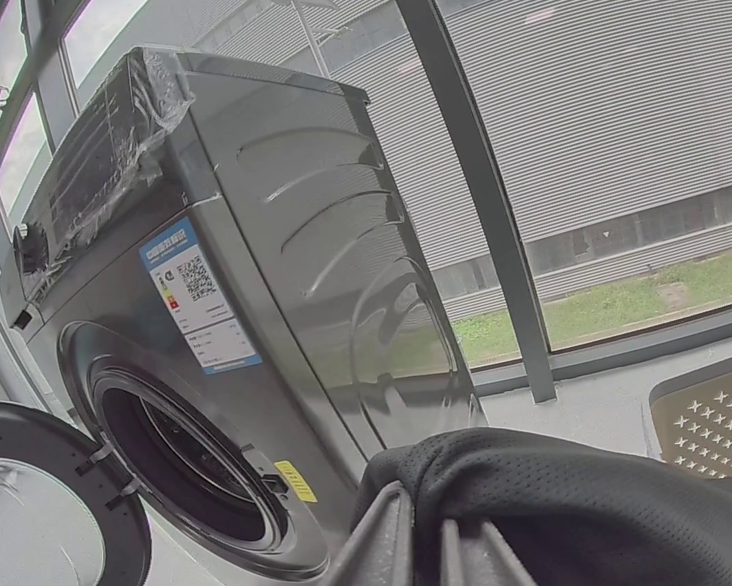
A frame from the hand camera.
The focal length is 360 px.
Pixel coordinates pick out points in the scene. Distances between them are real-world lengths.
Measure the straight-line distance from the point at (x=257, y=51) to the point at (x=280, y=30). Roughly 9.6 centimeters.
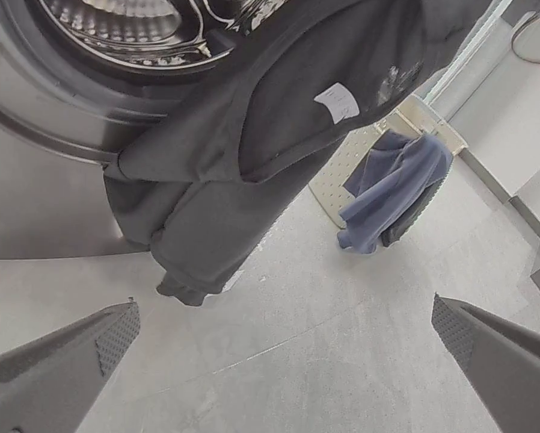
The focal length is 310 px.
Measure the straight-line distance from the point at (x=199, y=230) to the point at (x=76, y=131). Roughly 16.6 centimeters.
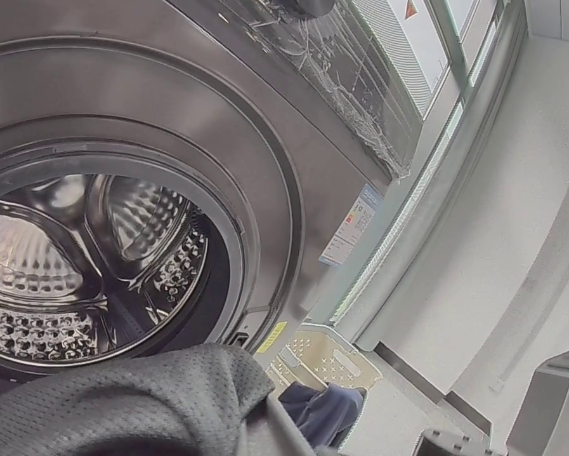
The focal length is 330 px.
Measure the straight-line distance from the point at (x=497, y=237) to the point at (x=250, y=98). Roughly 237.4 centimeters.
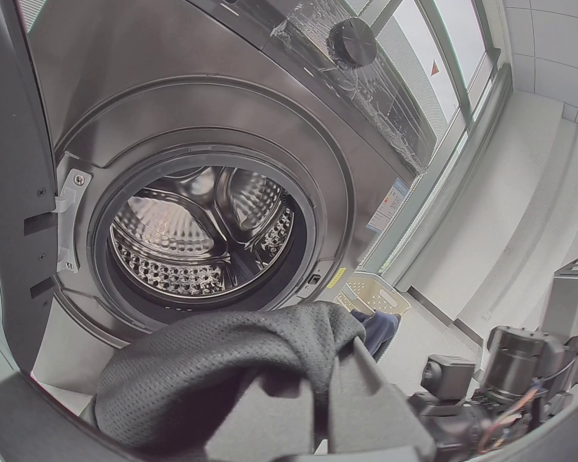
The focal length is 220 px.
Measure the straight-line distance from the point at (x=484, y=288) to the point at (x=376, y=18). Roughly 251.0 centimeters.
